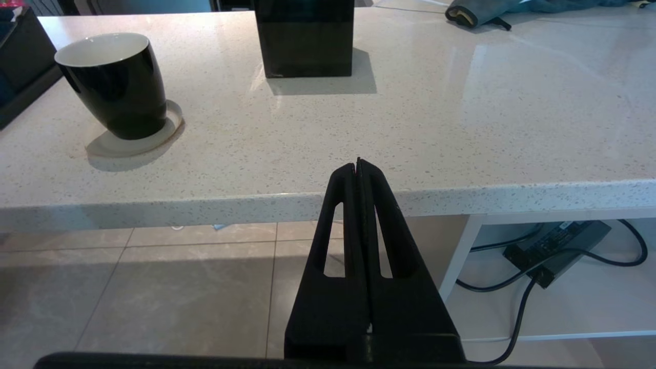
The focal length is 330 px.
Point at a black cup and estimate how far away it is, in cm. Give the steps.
Position in the image: (115, 82)
Endpoints: (96, 35), (134, 139)
Size in pixels = √((134 - 96)² + (139 - 35)²) = 111 px
Real size ≈ 11.8 cm
Distance from the camera = focal length × real size / size in pixels = 330 × 11.8 / 111 = 35.1 cm
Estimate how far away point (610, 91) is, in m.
0.421
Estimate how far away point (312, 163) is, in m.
0.336
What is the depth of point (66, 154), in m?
0.361
